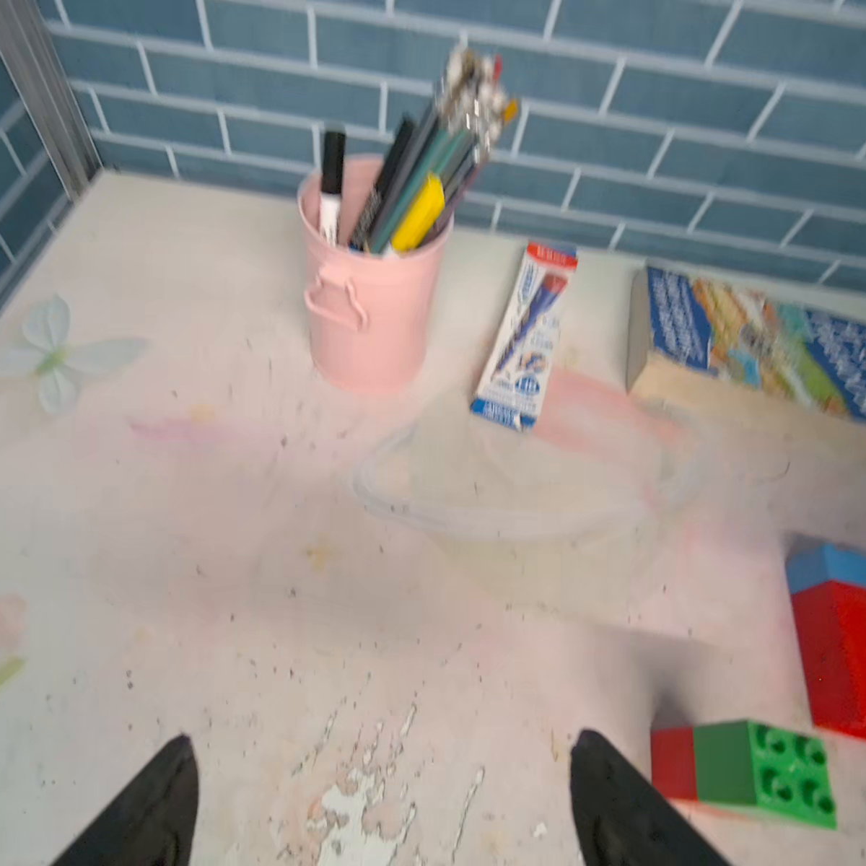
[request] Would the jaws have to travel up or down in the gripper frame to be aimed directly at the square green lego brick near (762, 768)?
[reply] down
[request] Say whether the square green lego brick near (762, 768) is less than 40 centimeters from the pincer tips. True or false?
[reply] true
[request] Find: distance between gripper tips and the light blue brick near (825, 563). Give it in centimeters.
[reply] 34.1 centimeters
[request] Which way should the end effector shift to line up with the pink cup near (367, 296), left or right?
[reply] left
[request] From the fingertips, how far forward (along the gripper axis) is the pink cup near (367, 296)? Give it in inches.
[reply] 10.0 inches
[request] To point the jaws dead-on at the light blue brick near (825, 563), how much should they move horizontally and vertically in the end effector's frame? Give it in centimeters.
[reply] 27.3 centimeters to the right, 9.9 centimeters down
